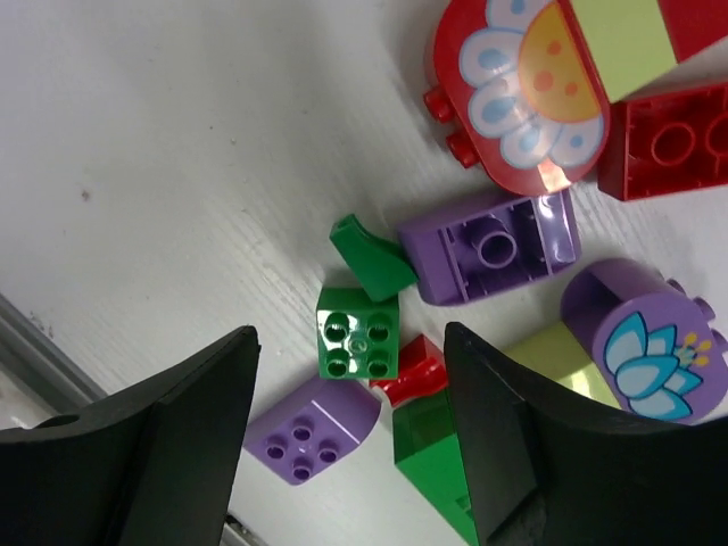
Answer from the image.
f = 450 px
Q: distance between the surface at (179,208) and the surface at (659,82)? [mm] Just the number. 175
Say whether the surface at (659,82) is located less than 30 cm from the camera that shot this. Yes
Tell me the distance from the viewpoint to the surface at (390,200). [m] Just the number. 0.169
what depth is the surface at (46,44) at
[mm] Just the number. 151
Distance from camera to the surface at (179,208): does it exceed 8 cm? Yes
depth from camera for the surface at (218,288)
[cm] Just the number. 18.6
